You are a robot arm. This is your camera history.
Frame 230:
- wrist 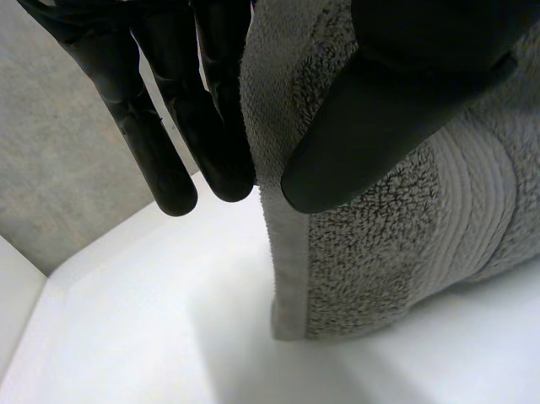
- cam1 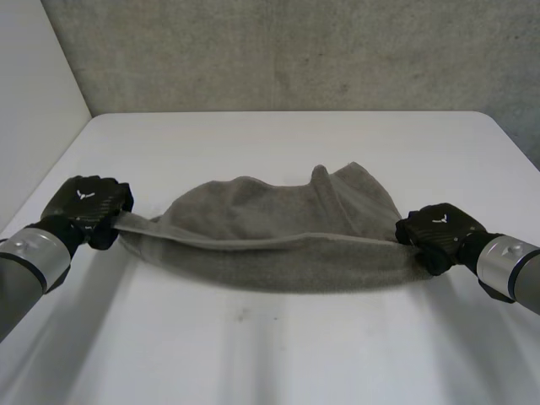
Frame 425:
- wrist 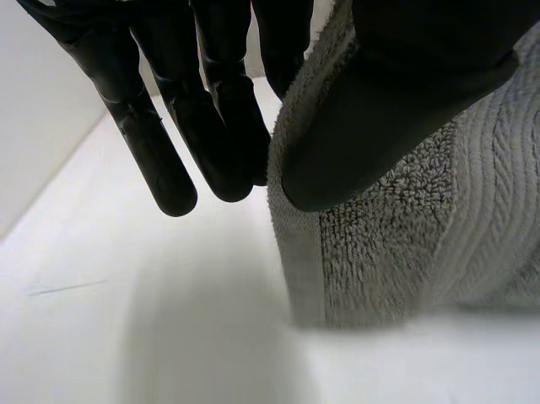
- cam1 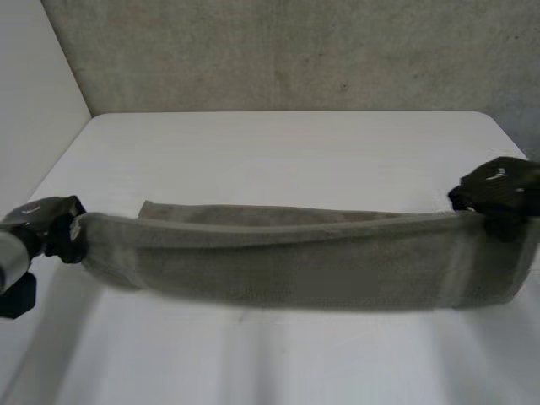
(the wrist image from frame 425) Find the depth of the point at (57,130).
roughly 48.2 centimetres
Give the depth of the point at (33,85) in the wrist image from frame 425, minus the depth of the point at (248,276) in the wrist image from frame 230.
12.5 centimetres
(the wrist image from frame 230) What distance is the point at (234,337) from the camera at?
roughly 27.1 centimetres
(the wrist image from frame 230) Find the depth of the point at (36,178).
roughly 58.6 centimetres
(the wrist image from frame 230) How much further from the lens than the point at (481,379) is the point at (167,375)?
roughly 10.7 centimetres
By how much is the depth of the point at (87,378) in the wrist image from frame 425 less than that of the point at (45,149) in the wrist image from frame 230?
35.1 centimetres
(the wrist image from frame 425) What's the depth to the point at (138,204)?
roughly 36.8 centimetres
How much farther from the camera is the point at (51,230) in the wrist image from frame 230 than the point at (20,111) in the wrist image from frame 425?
19.5 centimetres
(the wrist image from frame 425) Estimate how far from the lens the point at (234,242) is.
roughly 30.4 centimetres
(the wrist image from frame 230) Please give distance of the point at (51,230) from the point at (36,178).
roughly 10.1 centimetres
